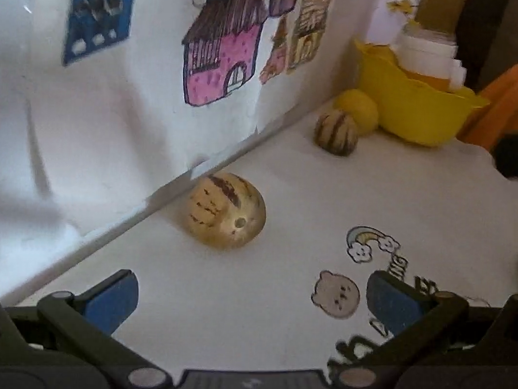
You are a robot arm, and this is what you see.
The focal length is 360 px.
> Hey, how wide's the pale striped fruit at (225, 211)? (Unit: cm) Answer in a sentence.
To grasp the pale striped fruit at (225, 211), the gripper must open about 5.1 cm.
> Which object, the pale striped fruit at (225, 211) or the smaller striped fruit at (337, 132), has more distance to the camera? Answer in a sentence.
Between the pale striped fruit at (225, 211) and the smaller striped fruit at (337, 132), the one lying at greater depth is the smaller striped fruit.
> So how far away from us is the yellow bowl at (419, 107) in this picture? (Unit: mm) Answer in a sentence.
The distance between the lens and the yellow bowl at (419, 107) is 416 mm.
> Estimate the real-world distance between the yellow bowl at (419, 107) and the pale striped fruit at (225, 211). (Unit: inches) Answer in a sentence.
The yellow bowl at (419, 107) and the pale striped fruit at (225, 211) sit about 12.9 in from each other.
